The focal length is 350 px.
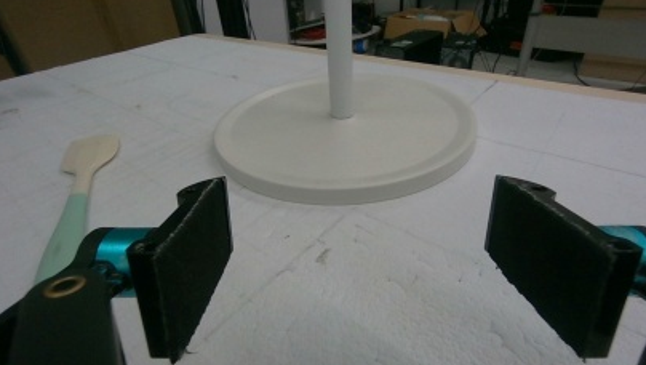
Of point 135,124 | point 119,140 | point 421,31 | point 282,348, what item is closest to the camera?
point 282,348

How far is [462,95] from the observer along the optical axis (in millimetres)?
333

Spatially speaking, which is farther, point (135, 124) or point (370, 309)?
point (135, 124)

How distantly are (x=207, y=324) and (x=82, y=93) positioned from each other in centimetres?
41.4

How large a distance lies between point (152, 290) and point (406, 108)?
26.0 cm

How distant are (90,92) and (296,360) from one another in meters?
0.449

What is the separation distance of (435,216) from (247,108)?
0.200m

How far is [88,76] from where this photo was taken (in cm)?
49.3

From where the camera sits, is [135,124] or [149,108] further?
[149,108]

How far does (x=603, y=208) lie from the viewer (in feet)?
0.618

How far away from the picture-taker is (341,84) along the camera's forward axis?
265 mm

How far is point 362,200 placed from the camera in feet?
0.679

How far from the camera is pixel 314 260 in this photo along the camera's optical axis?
17.4 cm

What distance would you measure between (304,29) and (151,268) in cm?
261.9

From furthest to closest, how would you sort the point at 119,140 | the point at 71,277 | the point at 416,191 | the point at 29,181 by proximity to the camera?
the point at 119,140 > the point at 29,181 > the point at 416,191 > the point at 71,277

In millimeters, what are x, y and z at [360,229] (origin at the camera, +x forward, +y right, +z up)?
(190, 21, -26)

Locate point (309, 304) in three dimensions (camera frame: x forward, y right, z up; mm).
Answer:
(153, -6, -54)

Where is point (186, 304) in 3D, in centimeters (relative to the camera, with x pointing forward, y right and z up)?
(7.4, -2.9, -2.6)

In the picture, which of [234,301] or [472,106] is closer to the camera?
[234,301]

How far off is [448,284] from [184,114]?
0.294 m

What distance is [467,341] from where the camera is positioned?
0.438 ft

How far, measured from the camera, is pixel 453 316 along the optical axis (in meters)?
0.143

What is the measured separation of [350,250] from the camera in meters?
0.178
